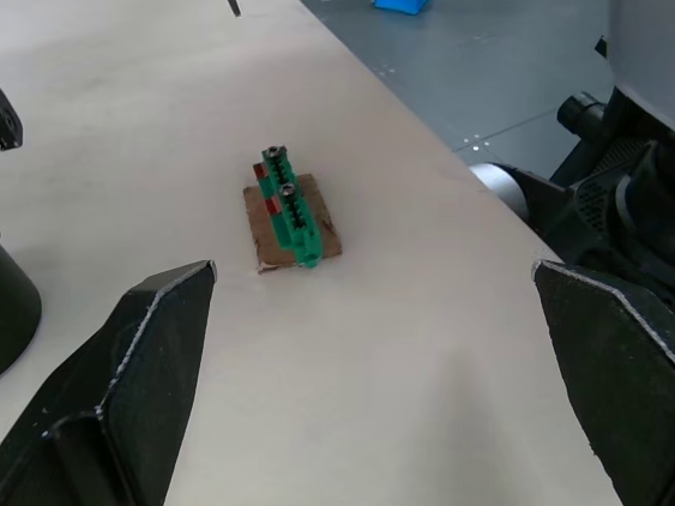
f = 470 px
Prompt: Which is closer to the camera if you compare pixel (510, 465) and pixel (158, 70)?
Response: pixel (510, 465)

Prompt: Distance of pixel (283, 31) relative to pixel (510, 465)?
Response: 0.242 meters

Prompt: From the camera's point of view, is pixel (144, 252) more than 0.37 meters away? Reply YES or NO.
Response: NO

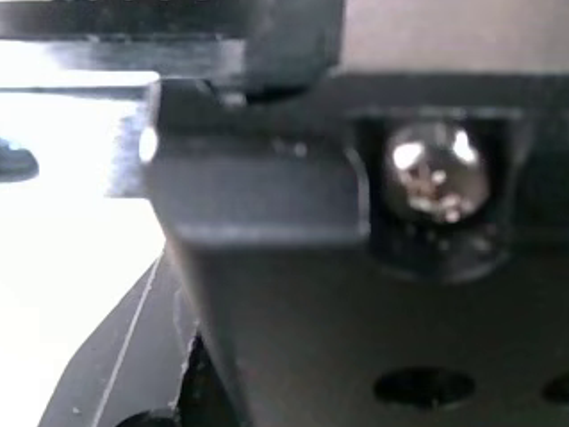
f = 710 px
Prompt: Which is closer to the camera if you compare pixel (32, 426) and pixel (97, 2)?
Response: pixel (97, 2)

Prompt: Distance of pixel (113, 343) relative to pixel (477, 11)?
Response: 0.050 meters

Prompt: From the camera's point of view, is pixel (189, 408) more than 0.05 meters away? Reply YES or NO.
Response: YES

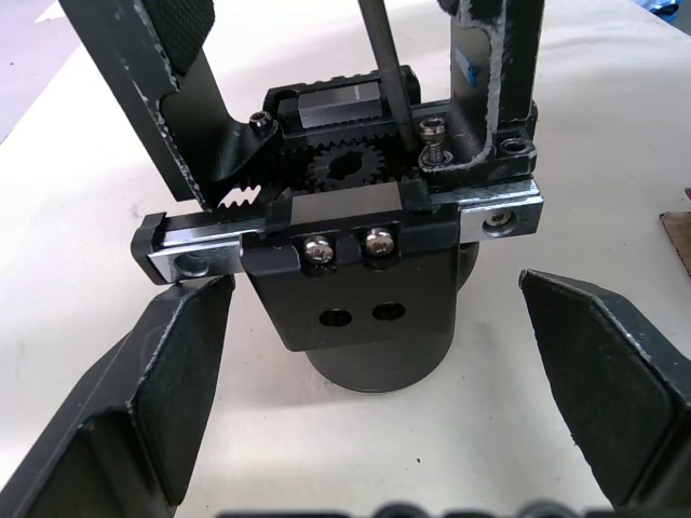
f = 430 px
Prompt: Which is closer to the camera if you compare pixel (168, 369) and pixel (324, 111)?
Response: pixel (168, 369)

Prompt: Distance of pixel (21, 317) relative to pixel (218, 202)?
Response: 0.133 meters

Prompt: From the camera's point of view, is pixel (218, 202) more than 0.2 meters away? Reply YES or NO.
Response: NO

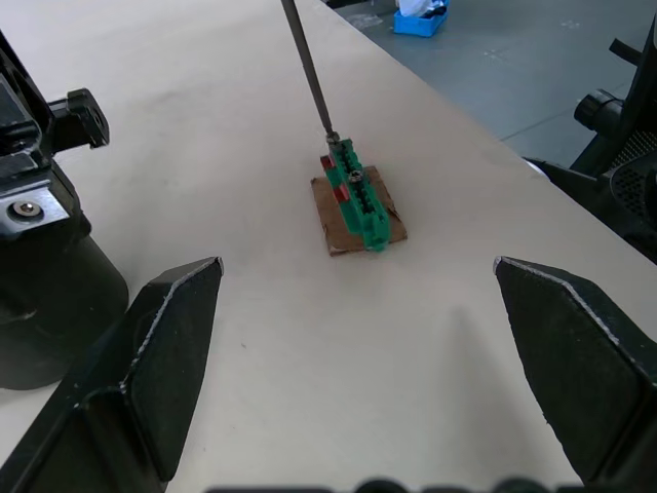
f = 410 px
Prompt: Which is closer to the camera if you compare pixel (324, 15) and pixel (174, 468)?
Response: pixel (174, 468)

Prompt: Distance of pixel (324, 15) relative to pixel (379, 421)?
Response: 0.272 meters

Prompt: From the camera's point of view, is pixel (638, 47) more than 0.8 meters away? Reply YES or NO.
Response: NO

